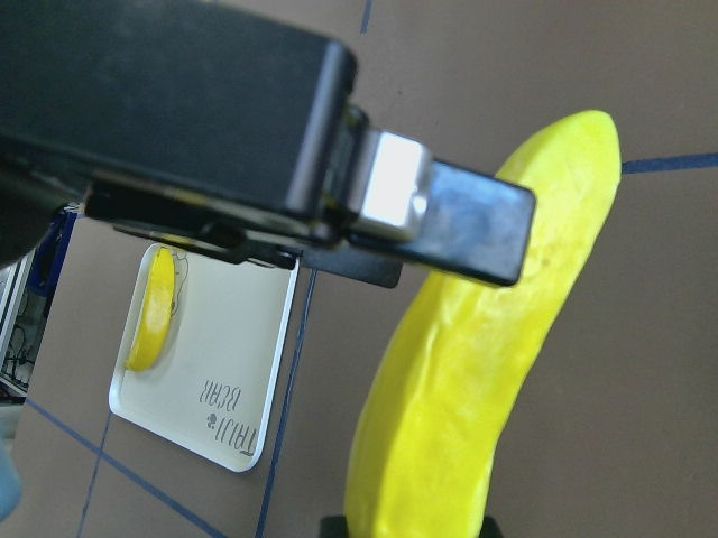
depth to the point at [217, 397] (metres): 0.639
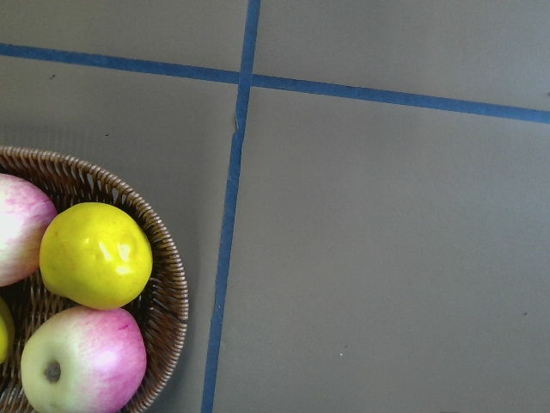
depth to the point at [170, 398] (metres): 0.352
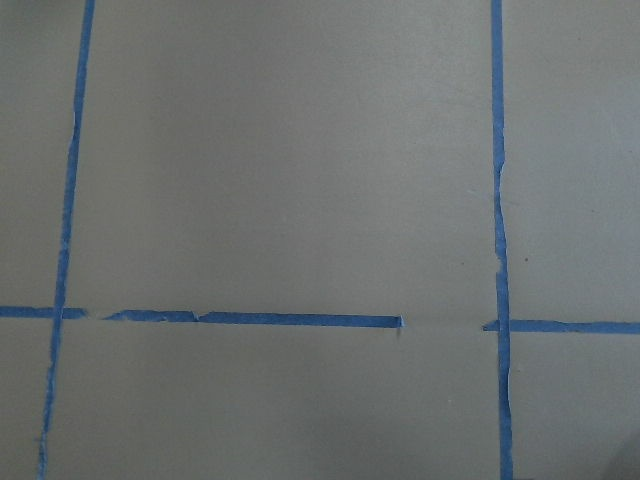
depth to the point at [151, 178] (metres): 0.432
